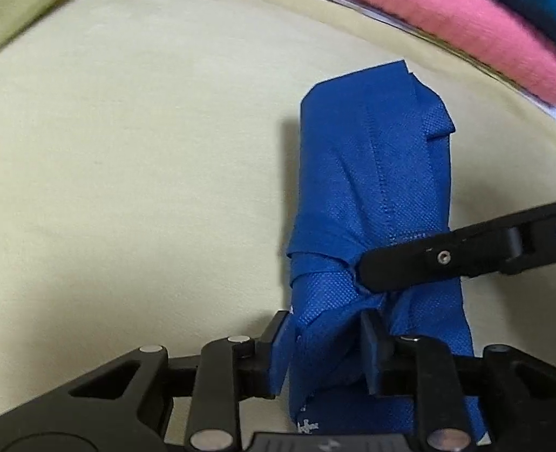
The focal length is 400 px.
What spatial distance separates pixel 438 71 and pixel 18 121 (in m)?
0.441

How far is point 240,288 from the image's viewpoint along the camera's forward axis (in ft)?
0.773

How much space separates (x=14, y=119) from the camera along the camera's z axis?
0.943ft

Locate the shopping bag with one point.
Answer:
(374, 200)

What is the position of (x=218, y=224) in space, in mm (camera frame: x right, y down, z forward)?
(-39, -1, 259)

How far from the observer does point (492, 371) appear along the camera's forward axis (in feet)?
0.255

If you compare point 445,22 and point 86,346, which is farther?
point 445,22

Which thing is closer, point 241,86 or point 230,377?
point 230,377

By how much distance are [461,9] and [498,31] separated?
0.054 meters

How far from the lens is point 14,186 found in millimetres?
252

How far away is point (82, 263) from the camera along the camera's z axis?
0.751 ft

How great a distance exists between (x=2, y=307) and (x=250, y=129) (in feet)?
0.739

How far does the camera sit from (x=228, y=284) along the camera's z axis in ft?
0.774

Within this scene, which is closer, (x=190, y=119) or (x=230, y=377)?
(x=230, y=377)

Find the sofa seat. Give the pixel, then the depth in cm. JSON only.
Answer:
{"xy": [115, 200], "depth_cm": 25.9}

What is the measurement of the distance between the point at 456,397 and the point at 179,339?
171 millimetres

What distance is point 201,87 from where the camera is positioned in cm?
33.7

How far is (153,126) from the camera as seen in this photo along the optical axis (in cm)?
30.2

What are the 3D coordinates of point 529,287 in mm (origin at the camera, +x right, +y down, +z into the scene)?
(197, 48, 271)
